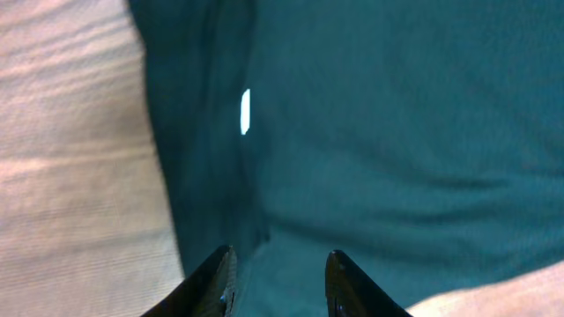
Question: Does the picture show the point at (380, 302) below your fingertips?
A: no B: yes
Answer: B

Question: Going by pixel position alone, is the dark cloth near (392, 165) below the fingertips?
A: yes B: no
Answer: B

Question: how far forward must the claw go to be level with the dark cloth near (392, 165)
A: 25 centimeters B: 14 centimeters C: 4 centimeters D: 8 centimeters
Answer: B

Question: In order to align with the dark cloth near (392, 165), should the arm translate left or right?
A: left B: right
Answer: B

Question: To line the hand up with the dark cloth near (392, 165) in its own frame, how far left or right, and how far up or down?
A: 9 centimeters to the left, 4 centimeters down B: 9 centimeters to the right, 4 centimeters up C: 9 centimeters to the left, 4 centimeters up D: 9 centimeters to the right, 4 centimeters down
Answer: D

